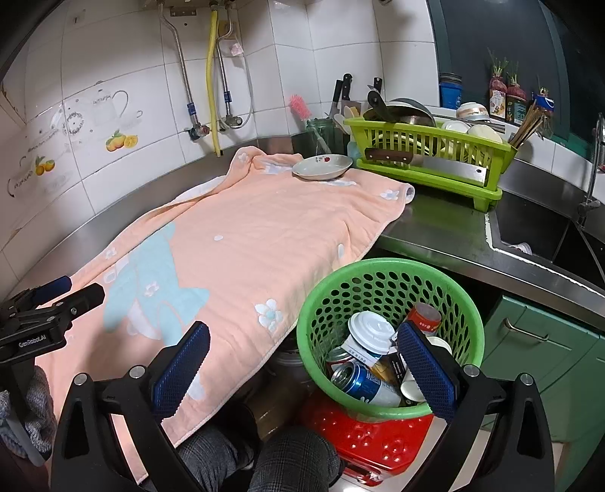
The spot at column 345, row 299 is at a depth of 405 millimetres.
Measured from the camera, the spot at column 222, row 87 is 597 millimetres away.
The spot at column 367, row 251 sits 429 millimetres from the camera.
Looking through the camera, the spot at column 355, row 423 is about 382 millimetres away.
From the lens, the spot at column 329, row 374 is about 362 millimetres away.
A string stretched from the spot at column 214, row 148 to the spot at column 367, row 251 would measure 617 millimetres.
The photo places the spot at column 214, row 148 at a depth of 695 millimetres.
